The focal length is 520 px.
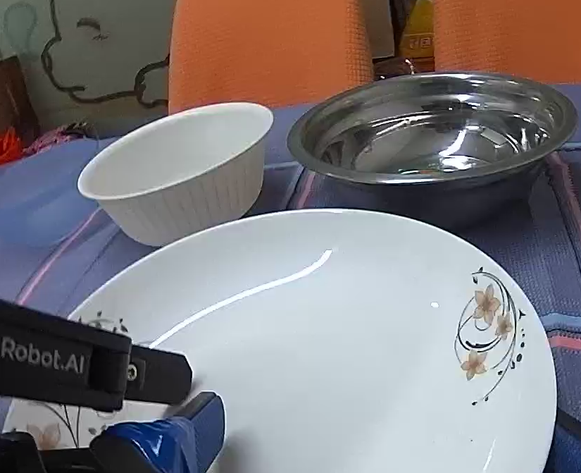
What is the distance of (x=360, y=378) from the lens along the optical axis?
157mm

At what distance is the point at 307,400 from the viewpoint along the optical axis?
0.156 meters

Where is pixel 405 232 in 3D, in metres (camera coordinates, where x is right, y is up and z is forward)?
(0.038, 0.002, 0.174)

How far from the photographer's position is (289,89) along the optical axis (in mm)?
817

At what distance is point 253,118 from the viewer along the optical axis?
30.0cm

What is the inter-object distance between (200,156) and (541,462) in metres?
0.282

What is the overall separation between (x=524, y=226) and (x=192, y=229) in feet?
0.529

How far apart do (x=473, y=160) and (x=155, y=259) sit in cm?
16.6

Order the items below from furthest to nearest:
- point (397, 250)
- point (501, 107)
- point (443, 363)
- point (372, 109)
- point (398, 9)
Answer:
point (398, 9) → point (372, 109) → point (501, 107) → point (397, 250) → point (443, 363)

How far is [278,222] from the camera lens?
7.71 inches

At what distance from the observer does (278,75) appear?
819 mm

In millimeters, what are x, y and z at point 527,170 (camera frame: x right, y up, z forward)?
(101, 30, 210)

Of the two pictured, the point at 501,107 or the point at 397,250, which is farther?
the point at 501,107

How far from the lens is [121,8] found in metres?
1.372

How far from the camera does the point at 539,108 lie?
239 mm

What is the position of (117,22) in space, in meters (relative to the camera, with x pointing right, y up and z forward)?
(-0.523, 0.625, 1.400)

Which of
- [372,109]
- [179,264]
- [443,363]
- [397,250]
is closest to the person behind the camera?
[443,363]

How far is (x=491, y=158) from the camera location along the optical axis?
254 millimetres

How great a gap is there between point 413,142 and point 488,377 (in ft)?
0.579

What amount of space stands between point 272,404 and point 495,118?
19.2cm

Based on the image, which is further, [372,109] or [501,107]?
[372,109]

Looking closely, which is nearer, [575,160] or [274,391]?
[274,391]

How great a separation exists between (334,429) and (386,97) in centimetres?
21.0
